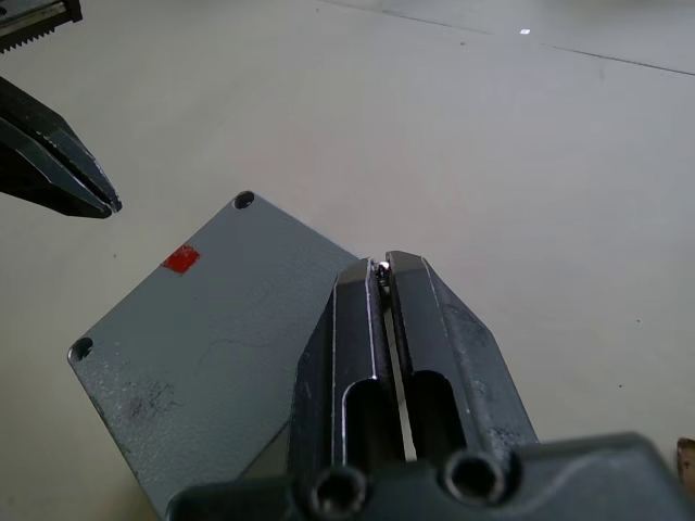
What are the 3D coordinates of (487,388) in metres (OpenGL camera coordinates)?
(0.020, -0.019, -0.062)

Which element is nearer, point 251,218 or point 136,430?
point 136,430

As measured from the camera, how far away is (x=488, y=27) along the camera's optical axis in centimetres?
26.7

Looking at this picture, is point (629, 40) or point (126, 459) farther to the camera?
point (629, 40)

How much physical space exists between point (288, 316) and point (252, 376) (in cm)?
1.6

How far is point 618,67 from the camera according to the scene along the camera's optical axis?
0.225 m

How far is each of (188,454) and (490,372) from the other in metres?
0.067

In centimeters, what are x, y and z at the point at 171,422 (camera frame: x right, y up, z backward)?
(-4.0, -3.7, -9.4)

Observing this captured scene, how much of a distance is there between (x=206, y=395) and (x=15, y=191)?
10.0cm

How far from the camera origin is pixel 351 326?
7.6cm

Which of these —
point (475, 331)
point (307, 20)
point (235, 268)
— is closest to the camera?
point (475, 331)

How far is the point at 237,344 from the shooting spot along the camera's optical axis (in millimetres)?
103

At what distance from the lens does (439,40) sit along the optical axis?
26.8 cm

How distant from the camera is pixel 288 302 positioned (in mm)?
107

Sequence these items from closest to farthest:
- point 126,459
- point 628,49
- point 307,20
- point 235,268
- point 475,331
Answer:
point 475,331 < point 126,459 < point 235,268 < point 628,49 < point 307,20

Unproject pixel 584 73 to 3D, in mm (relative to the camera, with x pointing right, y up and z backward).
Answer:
(128, 99, -227)

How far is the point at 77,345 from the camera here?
114 millimetres

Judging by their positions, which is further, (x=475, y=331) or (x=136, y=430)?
(x=136, y=430)

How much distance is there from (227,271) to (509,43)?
231 millimetres

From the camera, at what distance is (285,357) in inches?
3.94

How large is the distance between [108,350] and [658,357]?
0.166 meters

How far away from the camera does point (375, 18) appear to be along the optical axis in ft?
0.975
